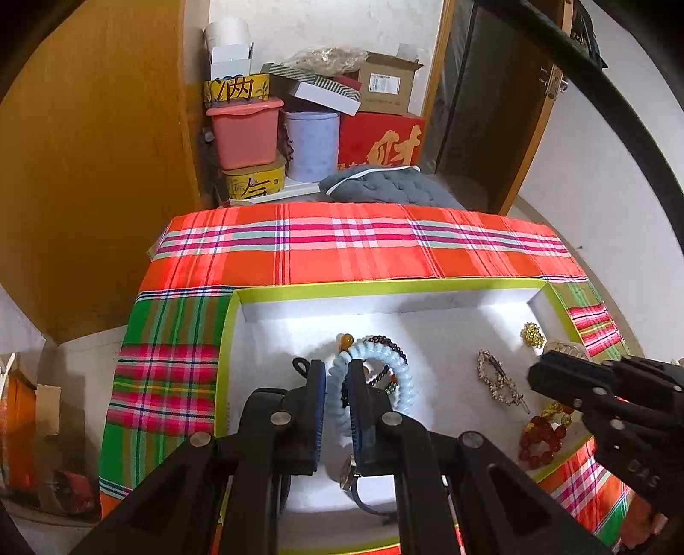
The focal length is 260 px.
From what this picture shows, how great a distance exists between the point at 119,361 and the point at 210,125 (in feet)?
2.297

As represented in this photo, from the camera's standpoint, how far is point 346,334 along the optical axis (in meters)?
0.174

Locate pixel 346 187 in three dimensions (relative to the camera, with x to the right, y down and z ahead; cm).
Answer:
(2.3, -34.1, 75.7)

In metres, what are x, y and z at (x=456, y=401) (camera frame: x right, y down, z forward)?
(0.079, 0.069, 0.154)

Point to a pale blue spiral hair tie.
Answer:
[400, 372]

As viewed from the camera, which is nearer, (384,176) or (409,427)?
(409,427)

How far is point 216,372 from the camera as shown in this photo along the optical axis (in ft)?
0.505

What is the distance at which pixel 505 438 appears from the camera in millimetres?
137

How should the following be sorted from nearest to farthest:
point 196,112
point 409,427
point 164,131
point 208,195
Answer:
point 409,427
point 164,131
point 196,112
point 208,195

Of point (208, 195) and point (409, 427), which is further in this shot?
point (208, 195)

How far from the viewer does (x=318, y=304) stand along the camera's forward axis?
17.6cm

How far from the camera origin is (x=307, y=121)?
2.219 ft

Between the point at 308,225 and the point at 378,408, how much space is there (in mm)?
205

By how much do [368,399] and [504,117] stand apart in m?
1.984

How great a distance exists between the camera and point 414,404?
0.498ft

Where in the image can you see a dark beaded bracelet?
[391,344]

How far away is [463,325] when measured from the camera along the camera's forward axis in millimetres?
193

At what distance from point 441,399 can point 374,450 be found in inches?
4.12

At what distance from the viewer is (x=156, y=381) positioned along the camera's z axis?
0.140 meters
